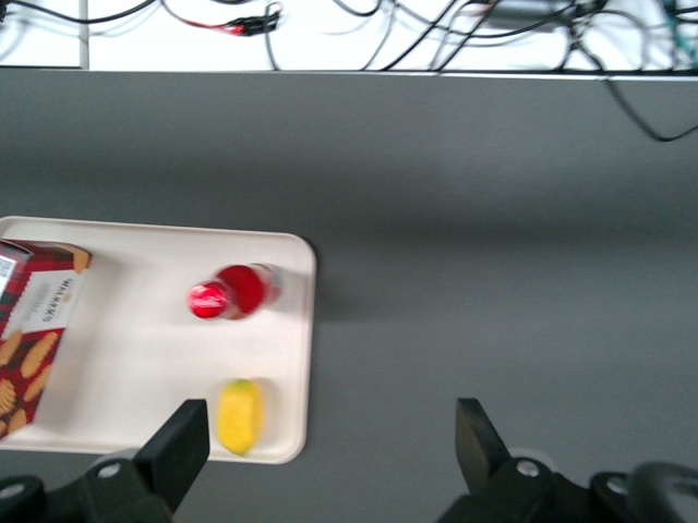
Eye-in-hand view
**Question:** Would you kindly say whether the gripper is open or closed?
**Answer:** The gripper is open.

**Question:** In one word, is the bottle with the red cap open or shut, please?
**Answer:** Shut

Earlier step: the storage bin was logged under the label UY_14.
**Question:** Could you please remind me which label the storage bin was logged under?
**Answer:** The storage bin was logged under the label UY_14.

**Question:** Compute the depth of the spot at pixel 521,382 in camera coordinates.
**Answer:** Roughly 19.6 in.

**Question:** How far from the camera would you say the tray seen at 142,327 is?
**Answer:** Roughly 19.3 in.

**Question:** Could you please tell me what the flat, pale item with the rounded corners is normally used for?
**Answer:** Holding or carrying items

